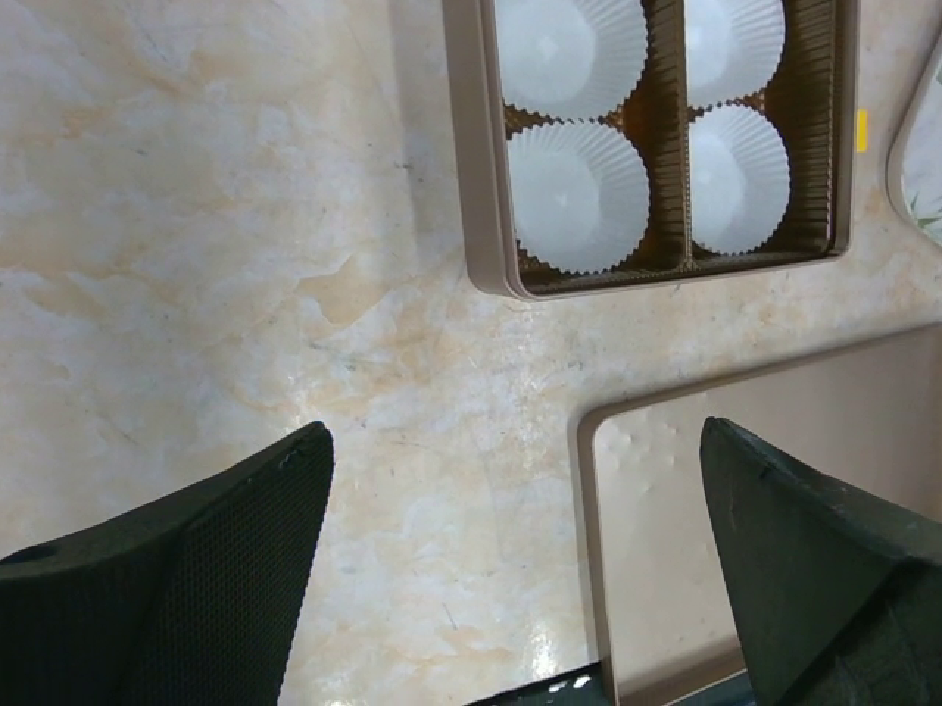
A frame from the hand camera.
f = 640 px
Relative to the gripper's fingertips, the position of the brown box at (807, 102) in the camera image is higher.
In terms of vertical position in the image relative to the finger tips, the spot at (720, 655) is further down.
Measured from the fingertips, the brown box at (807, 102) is 11.7 inches away.
